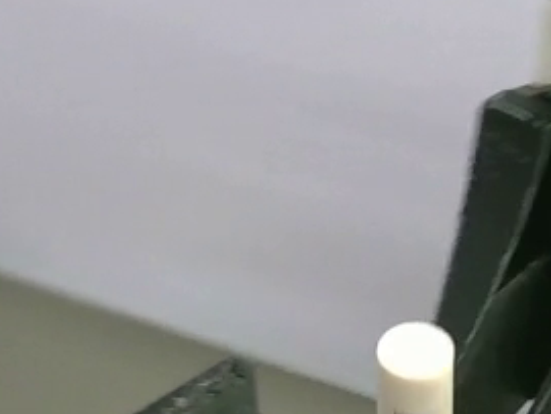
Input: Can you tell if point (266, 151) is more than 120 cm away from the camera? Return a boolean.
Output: false
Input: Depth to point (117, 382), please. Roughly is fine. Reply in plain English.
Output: Estimated at 79 cm.
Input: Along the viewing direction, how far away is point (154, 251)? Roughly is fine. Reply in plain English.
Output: Around 87 cm.
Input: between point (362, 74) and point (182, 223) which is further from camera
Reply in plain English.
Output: It's point (182, 223).
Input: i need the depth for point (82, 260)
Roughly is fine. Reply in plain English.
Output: The camera is 91 cm from point (82, 260).
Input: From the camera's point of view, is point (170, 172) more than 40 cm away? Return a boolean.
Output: true
